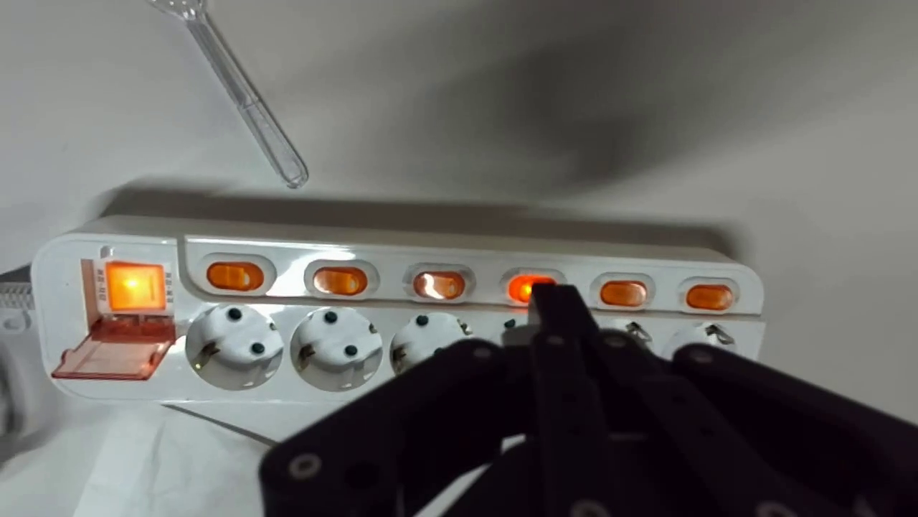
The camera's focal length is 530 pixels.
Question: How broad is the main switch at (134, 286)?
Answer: 0.9 inches

